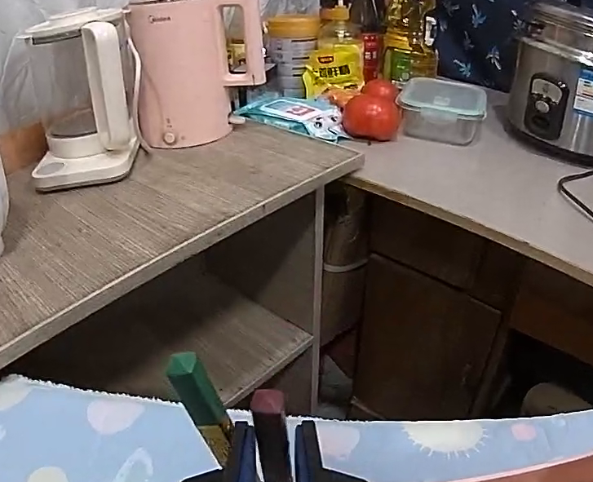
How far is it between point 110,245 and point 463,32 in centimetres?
100.8

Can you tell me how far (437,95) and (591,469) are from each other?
73.9 centimetres

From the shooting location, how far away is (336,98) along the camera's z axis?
841mm

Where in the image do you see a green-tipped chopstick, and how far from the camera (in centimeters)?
[196, 391], 10.7 centimeters

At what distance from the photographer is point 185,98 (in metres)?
0.690

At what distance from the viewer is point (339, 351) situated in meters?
1.099

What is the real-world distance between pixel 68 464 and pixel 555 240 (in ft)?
1.881

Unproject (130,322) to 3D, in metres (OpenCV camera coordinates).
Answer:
(-0.313, 0.149, 0.900)

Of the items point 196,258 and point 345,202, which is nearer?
point 345,202

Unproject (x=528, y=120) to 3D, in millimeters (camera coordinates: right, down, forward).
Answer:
(394, -214, 776)

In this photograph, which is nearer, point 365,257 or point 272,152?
point 272,152

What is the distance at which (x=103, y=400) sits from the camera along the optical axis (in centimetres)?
37.3

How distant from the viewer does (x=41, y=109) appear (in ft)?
2.319

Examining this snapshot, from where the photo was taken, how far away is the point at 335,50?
2.804ft

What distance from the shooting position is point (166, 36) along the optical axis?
637 mm

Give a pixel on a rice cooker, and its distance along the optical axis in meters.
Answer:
(575, 94), 0.698 meters

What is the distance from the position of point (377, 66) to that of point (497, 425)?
0.806m

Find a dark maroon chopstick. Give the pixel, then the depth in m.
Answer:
(272,452), 0.111 m

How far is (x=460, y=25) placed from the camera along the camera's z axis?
111.1cm

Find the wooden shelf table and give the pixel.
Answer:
(127, 239)

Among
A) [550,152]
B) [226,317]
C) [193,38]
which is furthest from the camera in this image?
[226,317]
